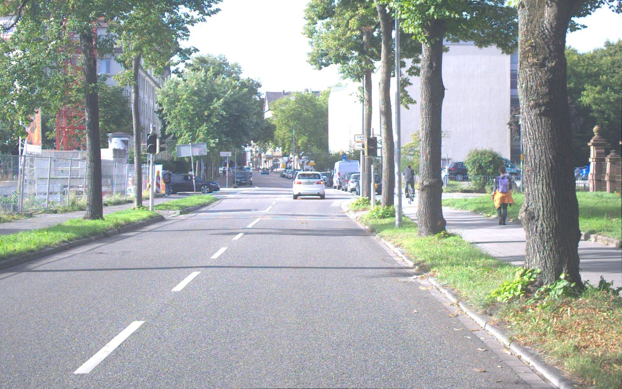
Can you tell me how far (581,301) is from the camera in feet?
35.5

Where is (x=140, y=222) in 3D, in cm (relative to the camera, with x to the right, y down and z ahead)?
(-501, 96, 3309)

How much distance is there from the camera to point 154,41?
32.8 metres

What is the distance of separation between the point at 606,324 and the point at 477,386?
234 centimetres

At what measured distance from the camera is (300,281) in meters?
15.9

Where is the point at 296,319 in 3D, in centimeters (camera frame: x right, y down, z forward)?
(-13, 135, 1169)

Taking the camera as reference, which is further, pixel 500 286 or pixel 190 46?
pixel 190 46

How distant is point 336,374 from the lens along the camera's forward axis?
850 cm

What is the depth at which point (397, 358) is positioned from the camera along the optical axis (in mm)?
9352

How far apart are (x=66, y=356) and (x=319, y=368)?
222 cm

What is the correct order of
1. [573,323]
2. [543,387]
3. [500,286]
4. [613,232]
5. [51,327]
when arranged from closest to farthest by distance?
1. [543,387]
2. [573,323]
3. [51,327]
4. [500,286]
5. [613,232]

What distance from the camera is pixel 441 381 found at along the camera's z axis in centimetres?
819

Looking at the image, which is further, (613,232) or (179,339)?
(613,232)

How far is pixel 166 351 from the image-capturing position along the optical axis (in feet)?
31.2

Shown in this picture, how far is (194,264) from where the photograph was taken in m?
19.0

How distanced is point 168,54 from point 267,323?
2634cm

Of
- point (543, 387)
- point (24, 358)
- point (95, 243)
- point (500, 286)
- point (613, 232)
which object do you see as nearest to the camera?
point (543, 387)

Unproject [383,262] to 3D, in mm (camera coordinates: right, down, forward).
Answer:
(1322, 1256, 19662)

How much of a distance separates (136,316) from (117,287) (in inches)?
135

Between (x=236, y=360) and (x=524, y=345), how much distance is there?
2.54 metres

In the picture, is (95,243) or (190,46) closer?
(95,243)

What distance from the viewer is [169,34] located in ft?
109

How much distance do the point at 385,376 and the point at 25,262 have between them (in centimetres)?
1263
